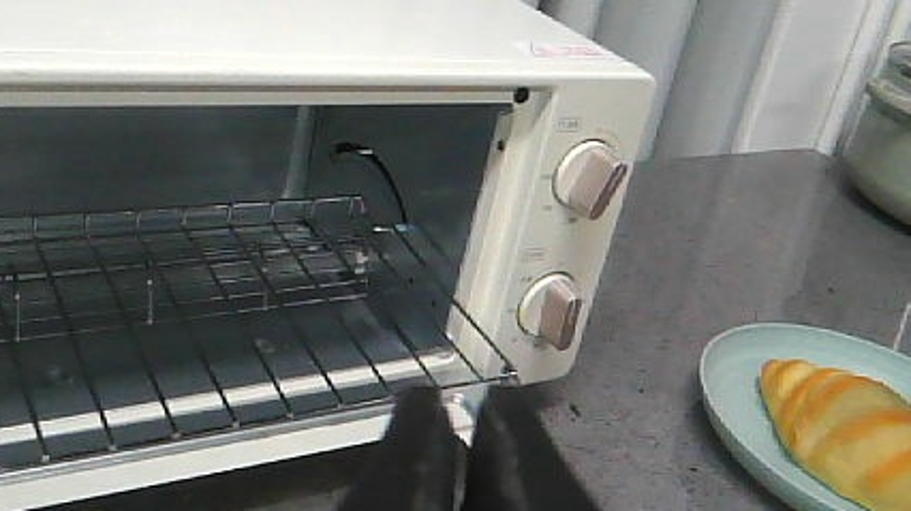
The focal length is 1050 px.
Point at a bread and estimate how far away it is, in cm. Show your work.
Location: (839, 420)
Edge pixels: (849, 496), (909, 406)
Span in pixels = sqrt((909 - 849)^2 + (496 - 406)^2) = 108 px
Real span ≈ 6.0 cm
Depth = focal length * real span / span in pixels = 1050 * 6.0 / 108 = 58.3 cm
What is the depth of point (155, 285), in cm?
56.2
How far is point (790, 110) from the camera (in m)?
1.108
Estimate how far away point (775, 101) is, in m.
1.088
